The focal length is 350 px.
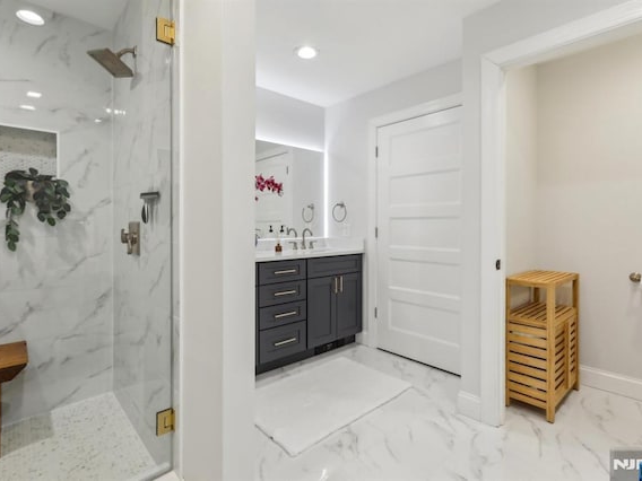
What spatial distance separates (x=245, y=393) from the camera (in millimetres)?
1212

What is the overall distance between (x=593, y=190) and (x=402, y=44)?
1763mm

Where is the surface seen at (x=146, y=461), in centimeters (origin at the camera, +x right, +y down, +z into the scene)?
(-78, 99, 154)

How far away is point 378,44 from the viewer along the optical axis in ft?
8.26

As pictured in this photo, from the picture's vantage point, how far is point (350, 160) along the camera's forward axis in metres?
3.55

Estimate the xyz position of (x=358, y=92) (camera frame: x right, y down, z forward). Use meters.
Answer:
(0.37, -1.46, 3.39)

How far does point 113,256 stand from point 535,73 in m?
3.37

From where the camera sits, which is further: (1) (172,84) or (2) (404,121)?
(2) (404,121)

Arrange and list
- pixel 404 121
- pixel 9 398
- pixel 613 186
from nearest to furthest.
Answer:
pixel 9 398, pixel 613 186, pixel 404 121

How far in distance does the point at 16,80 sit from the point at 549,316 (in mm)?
3261

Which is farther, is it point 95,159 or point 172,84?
point 95,159

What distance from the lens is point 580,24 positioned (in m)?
1.69

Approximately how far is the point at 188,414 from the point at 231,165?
100cm

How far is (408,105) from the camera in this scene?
10.1 ft

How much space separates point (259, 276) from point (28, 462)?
154 centimetres

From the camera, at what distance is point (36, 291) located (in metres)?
1.92

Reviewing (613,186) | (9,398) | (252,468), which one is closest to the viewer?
(252,468)

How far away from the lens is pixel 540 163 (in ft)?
9.13

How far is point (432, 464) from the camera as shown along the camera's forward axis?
5.57 feet

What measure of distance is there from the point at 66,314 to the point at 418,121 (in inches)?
116

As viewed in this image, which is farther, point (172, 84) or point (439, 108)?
point (439, 108)

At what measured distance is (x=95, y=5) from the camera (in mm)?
1872

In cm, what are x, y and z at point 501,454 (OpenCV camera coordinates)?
(92, 110, 177)
